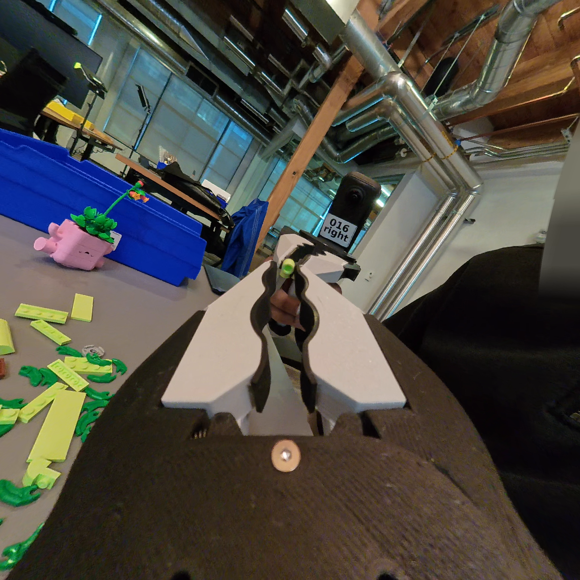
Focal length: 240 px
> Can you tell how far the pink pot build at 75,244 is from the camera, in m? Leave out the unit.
0.29
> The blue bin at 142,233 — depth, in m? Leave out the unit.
0.39
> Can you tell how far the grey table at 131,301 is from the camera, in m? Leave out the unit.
0.33
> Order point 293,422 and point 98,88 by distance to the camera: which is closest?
point 293,422
